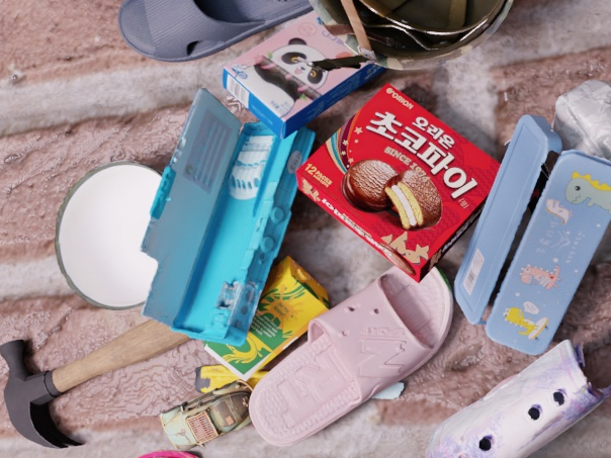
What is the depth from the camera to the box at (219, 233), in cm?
88.9
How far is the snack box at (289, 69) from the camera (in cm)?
91.8
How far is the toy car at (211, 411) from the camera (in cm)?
93.4
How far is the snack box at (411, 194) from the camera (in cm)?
88.9
